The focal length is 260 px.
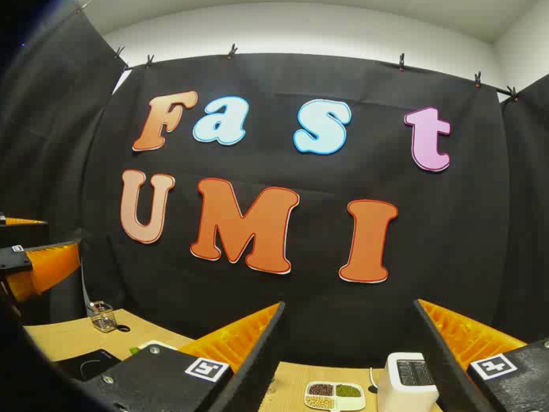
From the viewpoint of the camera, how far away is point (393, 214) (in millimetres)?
702

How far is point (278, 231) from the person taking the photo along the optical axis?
30.13 inches

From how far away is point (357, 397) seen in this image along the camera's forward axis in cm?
49.9

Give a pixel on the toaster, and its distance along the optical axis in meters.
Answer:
(405, 384), 0.359 meters

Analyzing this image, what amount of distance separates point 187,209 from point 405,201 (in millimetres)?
696

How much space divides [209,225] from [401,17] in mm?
1634

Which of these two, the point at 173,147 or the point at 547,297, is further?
the point at 173,147

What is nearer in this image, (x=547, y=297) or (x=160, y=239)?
(x=547, y=297)

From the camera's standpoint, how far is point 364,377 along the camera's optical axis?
0.61 metres

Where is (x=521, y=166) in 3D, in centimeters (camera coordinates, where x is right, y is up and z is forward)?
(86.6, 18.0, 61.6)

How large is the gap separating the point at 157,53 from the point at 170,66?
366mm

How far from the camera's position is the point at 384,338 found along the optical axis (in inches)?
25.83

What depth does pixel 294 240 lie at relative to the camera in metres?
0.76

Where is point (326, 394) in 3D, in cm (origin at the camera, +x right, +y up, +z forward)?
(9.6, -58.4, 53.0)

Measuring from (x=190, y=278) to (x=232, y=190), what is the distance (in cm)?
35.7

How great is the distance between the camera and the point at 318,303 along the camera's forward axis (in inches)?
28.16

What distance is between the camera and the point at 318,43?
100.1 centimetres
